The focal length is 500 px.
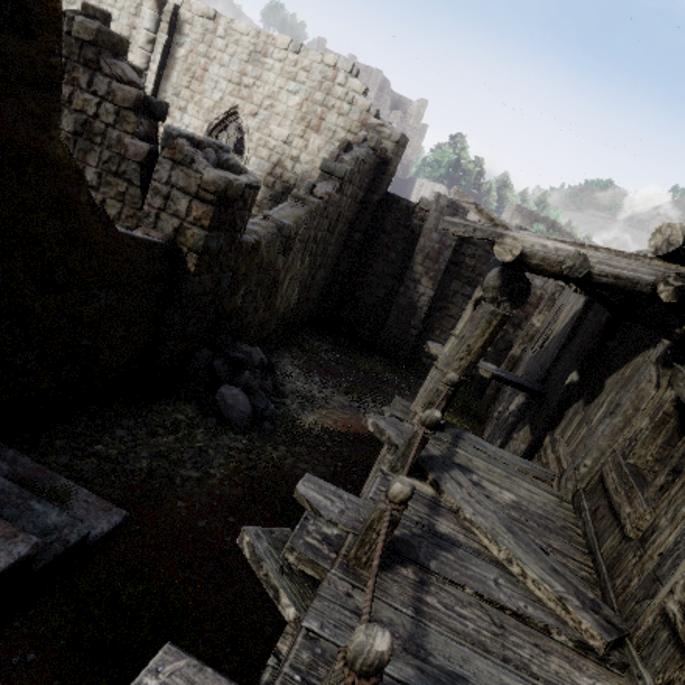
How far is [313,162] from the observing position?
18.2 metres

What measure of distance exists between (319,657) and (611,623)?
245cm

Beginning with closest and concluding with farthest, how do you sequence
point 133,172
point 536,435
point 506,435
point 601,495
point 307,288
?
1. point 601,495
2. point 536,435
3. point 133,172
4. point 506,435
5. point 307,288

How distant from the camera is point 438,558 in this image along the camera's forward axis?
13.3 ft

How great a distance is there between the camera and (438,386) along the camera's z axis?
21.3 ft

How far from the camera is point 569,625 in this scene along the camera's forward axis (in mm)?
3785

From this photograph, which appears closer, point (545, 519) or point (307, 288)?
point (545, 519)

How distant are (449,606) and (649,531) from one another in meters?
2.10

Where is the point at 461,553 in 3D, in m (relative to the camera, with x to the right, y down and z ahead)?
(1.04, 1.82, 4.24)

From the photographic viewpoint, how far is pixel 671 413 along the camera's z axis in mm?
5173

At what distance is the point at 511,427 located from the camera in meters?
11.2

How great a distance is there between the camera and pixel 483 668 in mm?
3199

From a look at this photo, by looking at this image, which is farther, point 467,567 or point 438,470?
point 438,470

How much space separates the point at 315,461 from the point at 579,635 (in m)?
6.47

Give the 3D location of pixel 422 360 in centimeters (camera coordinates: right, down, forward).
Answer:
(332, 74, 2019)

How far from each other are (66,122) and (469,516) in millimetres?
10065

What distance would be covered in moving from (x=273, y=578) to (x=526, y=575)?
2134 millimetres

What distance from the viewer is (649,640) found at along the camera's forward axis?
3566 mm

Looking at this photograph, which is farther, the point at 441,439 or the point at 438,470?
the point at 441,439

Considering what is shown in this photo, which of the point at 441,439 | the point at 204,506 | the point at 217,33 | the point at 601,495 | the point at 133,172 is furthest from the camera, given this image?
the point at 217,33

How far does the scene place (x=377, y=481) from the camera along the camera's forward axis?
488 cm

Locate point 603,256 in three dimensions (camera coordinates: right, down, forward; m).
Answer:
(3.14, -1.04, 5.83)

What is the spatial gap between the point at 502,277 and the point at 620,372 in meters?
2.31
